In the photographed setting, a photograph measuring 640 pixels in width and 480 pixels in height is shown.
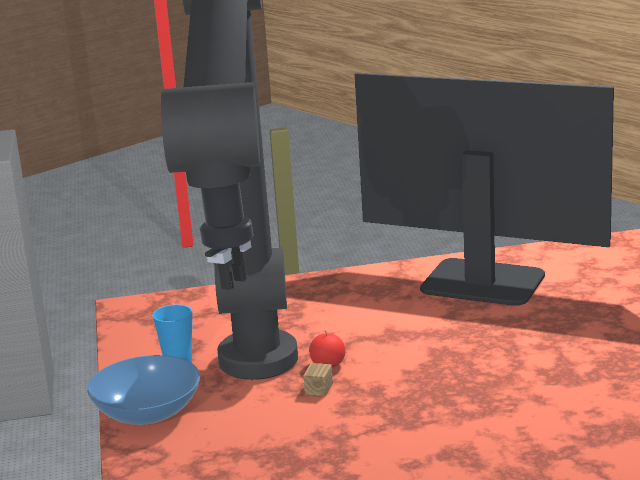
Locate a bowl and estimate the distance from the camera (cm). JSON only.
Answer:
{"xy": [144, 388], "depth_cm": 226.2}

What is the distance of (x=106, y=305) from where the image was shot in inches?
103.21

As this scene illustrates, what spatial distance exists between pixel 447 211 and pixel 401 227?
2.527m

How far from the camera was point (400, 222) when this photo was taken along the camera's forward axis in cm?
262.4

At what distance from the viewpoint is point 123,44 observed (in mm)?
6126

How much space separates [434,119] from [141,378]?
0.751 m

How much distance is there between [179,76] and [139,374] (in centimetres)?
425.8

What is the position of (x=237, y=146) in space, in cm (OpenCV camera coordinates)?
(-10.5, -12.0, 166.3)

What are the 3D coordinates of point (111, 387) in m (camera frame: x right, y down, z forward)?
(-0.359, 0.254, 2.240)

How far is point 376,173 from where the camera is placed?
2.605 m

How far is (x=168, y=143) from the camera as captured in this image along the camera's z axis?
165.5 centimetres

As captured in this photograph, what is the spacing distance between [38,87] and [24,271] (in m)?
2.345

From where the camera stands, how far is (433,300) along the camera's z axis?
8.344 ft

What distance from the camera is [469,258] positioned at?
100.77 inches

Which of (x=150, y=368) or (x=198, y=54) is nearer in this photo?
(x=198, y=54)

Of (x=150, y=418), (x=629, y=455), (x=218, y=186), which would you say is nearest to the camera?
(x=218, y=186)

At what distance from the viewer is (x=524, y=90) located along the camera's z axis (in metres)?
2.410

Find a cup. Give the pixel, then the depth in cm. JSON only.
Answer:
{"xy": [174, 330], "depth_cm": 230.7}

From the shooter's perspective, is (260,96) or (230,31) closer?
(230,31)
